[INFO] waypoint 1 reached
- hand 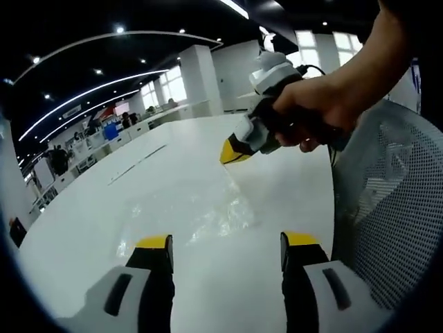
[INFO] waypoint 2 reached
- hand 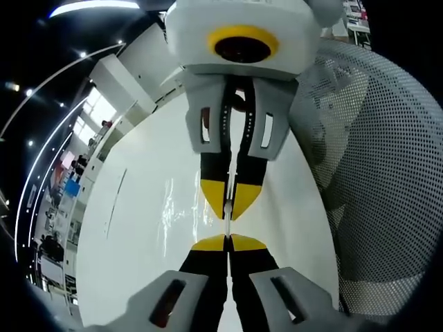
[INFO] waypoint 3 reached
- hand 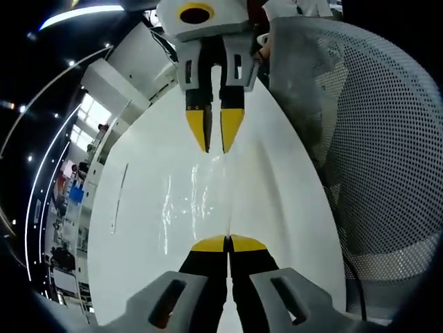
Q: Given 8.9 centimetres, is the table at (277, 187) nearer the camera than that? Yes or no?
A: No
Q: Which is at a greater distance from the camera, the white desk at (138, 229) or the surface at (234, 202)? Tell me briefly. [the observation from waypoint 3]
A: My answer is the white desk at (138, 229).
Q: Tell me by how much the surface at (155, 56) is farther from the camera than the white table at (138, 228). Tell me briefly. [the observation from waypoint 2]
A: Looks like 248.1 centimetres.
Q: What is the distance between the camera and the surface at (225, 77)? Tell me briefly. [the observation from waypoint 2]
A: 8.9 centimetres or so.
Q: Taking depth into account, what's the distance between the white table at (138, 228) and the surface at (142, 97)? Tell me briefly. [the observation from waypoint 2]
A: Somewhere around 375.2 centimetres.
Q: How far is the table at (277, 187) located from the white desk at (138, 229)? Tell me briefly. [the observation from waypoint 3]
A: 33.5 centimetres or so.
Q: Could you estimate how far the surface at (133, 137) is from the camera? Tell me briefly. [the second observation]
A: 71.9 centimetres from the camera.
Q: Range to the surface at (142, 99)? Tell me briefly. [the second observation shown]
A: Its depth is about 294.9 centimetres.
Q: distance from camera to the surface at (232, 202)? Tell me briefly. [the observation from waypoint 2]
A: About 13.9 centimetres from the camera.
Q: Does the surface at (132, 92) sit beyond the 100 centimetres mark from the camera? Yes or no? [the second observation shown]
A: Yes
